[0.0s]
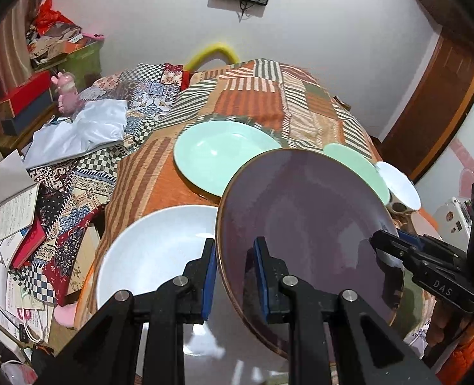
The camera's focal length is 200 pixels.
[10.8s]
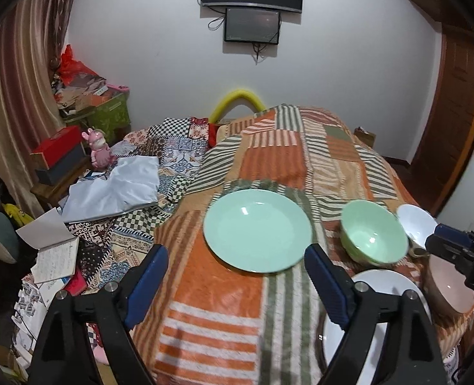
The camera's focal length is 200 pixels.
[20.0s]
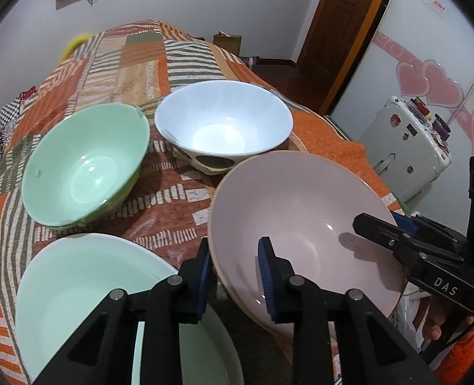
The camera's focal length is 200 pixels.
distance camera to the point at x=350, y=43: 1190 millimeters.
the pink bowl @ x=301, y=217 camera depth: 172 millimeters.
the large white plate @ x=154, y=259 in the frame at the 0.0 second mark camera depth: 173 millimeters.
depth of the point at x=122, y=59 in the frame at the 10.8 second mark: 1173 millimeters.
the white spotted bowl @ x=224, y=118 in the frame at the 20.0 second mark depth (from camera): 246 millimeters.
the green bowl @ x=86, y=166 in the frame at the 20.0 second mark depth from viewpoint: 172 millimeters.
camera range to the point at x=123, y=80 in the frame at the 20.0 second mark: 302 millimeters.
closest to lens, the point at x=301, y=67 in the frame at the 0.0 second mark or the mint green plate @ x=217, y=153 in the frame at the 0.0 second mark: The mint green plate @ x=217, y=153 in the frame at the 0.0 second mark.
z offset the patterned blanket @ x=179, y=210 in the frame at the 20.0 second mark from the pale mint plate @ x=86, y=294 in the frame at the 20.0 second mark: 61 millimeters.
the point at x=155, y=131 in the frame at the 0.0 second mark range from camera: 426 millimeters.
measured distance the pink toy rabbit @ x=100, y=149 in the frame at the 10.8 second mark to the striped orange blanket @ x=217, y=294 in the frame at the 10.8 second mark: 878 millimeters.
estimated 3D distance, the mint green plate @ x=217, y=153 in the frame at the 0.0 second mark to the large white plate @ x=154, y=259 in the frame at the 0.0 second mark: 194 millimeters.
